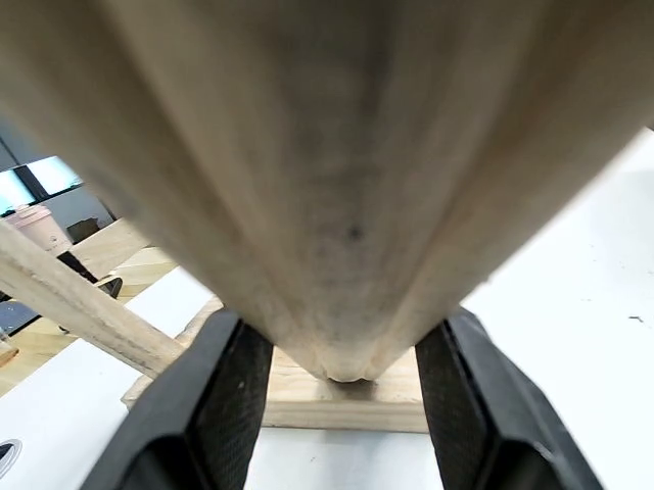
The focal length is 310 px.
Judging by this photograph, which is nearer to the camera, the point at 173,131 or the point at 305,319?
the point at 173,131

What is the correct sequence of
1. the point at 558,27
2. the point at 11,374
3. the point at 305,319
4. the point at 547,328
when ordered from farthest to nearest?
the point at 11,374, the point at 547,328, the point at 305,319, the point at 558,27

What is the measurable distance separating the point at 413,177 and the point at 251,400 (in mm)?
62

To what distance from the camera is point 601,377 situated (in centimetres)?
15.7

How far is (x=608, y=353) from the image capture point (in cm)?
16.5

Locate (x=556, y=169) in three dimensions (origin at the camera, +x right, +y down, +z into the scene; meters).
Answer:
(0.028, -0.012, 0.039)

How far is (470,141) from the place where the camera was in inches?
1.49

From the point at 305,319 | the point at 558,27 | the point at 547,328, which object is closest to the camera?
the point at 558,27

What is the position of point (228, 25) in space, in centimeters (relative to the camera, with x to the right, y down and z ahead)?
(-1.1, -2.5, 3.1)

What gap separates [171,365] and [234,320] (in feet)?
0.050

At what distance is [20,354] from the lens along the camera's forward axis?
343mm

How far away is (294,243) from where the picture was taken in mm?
50

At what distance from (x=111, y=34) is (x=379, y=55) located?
0.029 m

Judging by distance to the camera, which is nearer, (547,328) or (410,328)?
(410,328)

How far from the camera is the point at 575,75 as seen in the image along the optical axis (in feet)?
0.112

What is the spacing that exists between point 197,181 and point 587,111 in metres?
0.049

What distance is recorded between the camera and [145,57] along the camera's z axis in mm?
34

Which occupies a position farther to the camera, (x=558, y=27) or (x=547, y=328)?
(x=547, y=328)

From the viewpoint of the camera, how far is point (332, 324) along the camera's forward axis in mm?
69

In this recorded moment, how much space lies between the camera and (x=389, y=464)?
0.466ft

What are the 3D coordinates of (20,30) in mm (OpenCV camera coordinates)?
(-36, -28, 34)

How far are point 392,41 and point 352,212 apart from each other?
2.0cm

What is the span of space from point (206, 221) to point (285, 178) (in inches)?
0.59
